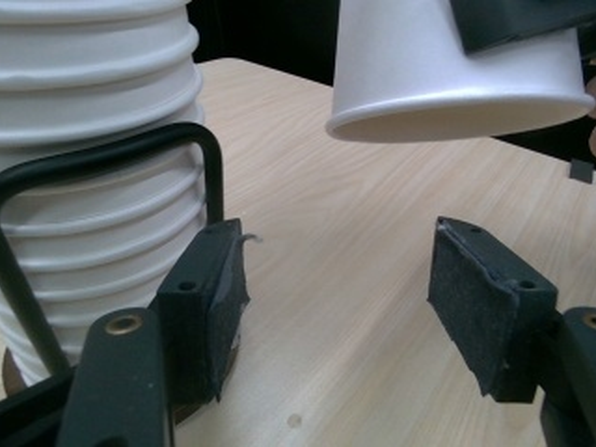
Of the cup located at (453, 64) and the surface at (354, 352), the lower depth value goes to the cup located at (453, 64).
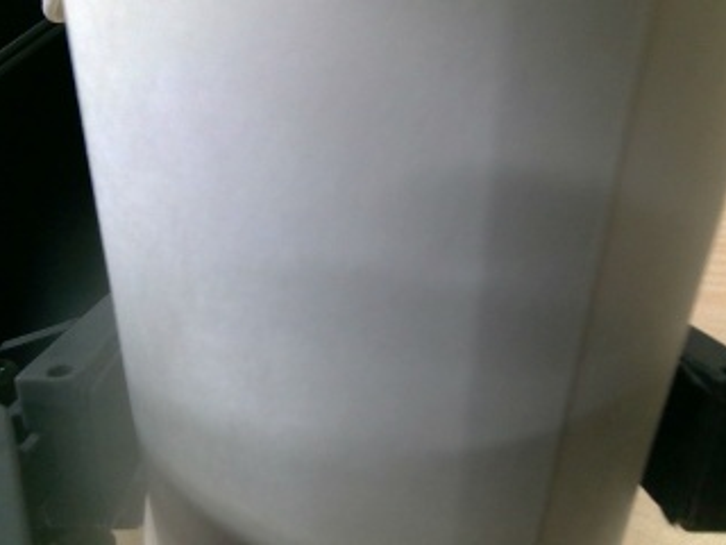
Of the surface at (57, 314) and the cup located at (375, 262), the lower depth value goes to the cup located at (375, 262).
